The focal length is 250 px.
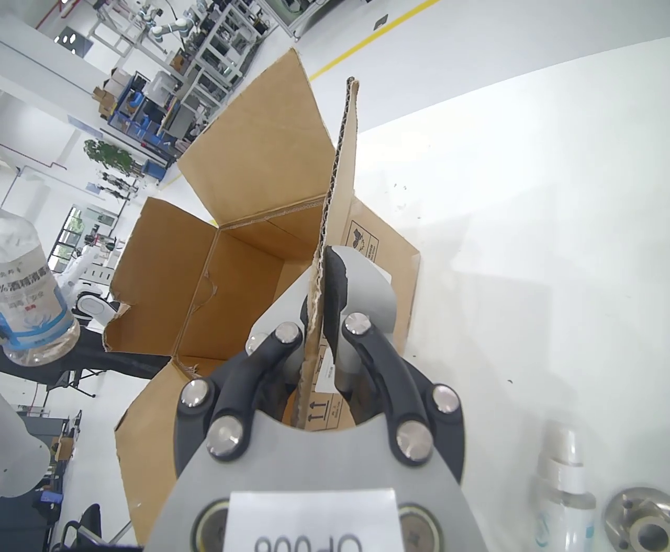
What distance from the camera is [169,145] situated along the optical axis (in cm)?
511.9

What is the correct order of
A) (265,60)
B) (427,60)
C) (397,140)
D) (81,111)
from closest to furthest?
1. (397,140)
2. (427,60)
3. (265,60)
4. (81,111)

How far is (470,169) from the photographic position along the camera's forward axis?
1.080 feet

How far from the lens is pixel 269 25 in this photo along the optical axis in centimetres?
416.8

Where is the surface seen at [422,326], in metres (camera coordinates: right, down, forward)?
(0.118, 0.076, 0.309)

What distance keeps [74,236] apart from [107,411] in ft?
15.969

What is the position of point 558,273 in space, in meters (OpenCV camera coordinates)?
(0.227, 0.007, 0.231)

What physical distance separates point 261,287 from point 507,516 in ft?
1.321

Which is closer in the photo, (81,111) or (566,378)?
(566,378)

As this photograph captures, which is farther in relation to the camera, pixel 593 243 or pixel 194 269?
pixel 194 269

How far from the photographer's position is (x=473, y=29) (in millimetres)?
1191

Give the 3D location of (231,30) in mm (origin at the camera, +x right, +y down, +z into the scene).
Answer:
(-1623, -4042, 4070)

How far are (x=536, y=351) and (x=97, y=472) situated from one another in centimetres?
424.5

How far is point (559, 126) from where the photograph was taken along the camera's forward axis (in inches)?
10.48

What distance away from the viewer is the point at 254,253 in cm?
42.1

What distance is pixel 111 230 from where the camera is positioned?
6.092m

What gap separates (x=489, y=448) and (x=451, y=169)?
336 millimetres

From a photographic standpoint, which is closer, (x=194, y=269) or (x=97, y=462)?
(x=194, y=269)

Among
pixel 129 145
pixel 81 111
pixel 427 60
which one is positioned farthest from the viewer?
pixel 129 145

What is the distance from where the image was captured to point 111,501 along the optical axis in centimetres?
208.4

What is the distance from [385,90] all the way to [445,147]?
1.477 meters

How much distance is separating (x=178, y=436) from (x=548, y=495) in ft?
0.971

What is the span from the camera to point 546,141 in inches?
10.72
